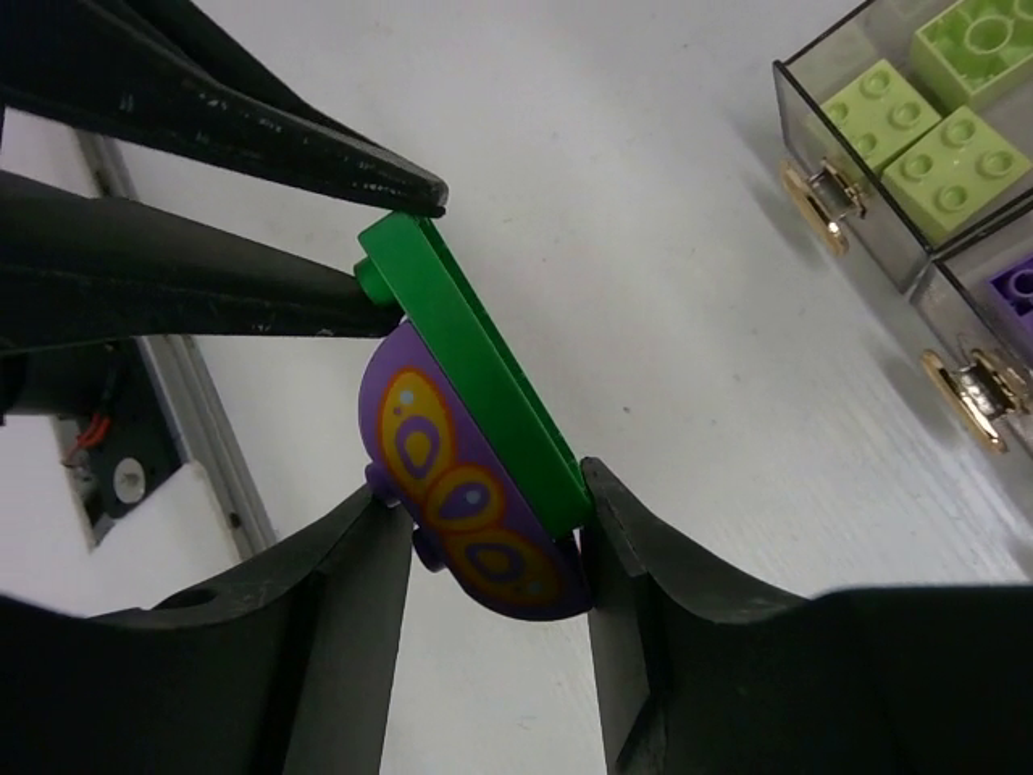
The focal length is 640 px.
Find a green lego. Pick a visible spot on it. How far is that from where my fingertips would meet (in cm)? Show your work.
Where the fingertips would meet: at (497, 474), depth ≈ 14.9 cm
Green lego: at (962, 165), depth ≈ 21.5 cm
Forward = object depth - fingertip depth = 21.5 - 14.9 = 6.6 cm
Right of the fingertips ≈ 15.6 cm
Down from the fingertips ≈ -9.6 cm
Distance = √(forward² + right² + down²) = √(6.6² + 15.6² + (-9.6)²) = 19.5 cm
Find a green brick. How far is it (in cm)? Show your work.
Position in the image: (880, 113)
Edge pixels: (854, 80), (908, 146)
Span in the image = √((908 - 854)² + (146 - 80)²) = 85 px
Physical span ≈ 3.2 cm
Distance from the camera = focal length · physical span / span in the image = 640 · 3.2 / 85 = 24.1 cm
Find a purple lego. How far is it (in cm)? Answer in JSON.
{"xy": [436, 464], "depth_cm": 11.2}
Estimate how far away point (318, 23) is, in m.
0.375
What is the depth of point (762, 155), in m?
0.264
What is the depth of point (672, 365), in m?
0.276
